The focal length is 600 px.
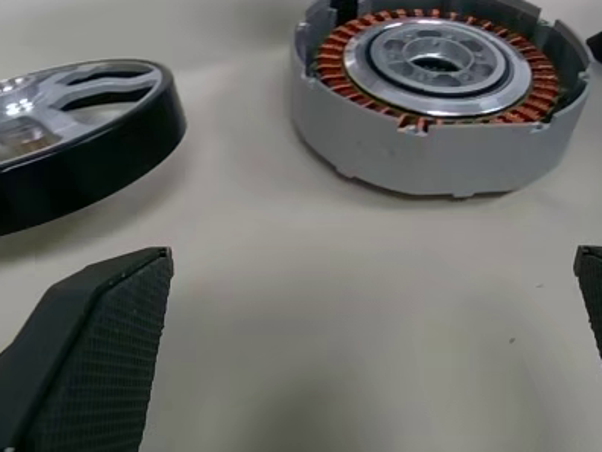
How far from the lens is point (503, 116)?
167 millimetres

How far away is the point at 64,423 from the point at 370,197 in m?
0.122

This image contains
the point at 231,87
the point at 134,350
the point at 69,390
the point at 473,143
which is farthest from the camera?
the point at 231,87

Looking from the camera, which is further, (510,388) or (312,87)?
(312,87)

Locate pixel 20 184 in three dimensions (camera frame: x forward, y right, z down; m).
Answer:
(0.128, -0.059, -0.009)

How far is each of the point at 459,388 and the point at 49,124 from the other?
11.2 centimetres

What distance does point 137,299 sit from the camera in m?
0.088

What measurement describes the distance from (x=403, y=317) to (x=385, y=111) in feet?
0.191

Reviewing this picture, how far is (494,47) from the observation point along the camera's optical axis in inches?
7.53

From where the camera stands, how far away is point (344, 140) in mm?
168

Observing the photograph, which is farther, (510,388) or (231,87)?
(231,87)

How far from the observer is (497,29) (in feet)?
0.665

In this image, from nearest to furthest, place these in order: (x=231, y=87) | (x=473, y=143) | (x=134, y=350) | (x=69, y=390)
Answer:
(x=69, y=390) < (x=134, y=350) < (x=473, y=143) < (x=231, y=87)

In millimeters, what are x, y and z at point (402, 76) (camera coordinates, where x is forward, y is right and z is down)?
(178, 30, -44)

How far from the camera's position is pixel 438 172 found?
0.533 ft

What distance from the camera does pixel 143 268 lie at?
0.301 ft

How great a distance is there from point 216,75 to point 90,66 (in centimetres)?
4.8

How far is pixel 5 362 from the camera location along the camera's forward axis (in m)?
0.066

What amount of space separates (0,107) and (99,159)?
0.137 feet

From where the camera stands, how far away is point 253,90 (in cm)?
20.8

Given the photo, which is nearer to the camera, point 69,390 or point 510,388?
point 69,390

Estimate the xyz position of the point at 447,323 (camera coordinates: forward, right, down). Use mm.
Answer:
(139, 34, 23)

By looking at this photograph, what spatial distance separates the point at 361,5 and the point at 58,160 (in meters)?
0.127
